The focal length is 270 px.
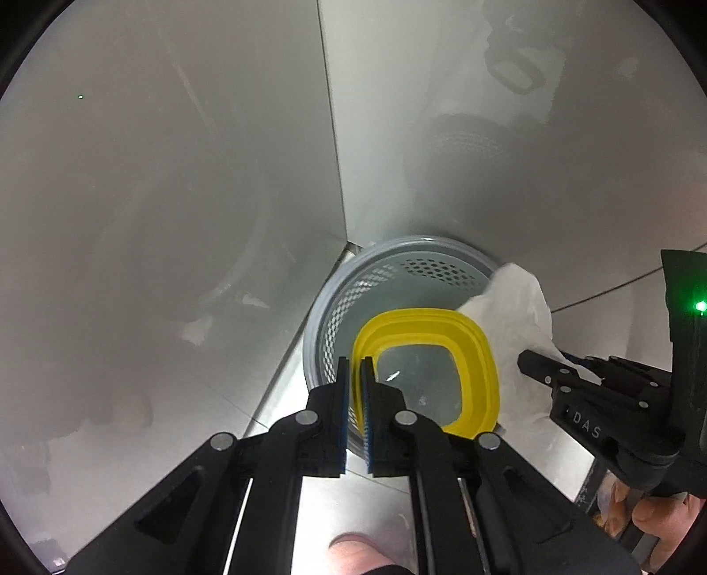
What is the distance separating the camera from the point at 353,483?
0.440 metres

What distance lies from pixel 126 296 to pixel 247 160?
0.123 m

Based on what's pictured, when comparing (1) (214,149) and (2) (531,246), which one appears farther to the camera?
(2) (531,246)

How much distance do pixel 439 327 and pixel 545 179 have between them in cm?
16.2

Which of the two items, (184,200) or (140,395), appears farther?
(140,395)

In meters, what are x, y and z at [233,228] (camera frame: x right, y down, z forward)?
(-0.095, -0.054, 0.195)

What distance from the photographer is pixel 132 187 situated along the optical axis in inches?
3.65

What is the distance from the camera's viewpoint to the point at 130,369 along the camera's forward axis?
0.452 feet

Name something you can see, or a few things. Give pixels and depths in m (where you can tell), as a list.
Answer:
- tissue (522, 319): 0.157 m
- pale tiled floor (354, 500): 0.431 m
- yellow plastic lid (475, 354): 0.130 m
- grey perforated trash bin (336, 319)

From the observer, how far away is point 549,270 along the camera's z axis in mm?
261

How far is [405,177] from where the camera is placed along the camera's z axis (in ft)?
0.866

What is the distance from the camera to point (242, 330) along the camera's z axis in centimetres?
29.3

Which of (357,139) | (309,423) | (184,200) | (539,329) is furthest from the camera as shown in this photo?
(357,139)

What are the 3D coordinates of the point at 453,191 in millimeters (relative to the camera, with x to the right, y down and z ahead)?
(102, -107, 247)

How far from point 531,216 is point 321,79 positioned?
0.230 m

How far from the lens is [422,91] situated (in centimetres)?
15.5

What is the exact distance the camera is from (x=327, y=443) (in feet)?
0.237

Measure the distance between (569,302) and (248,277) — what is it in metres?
0.405
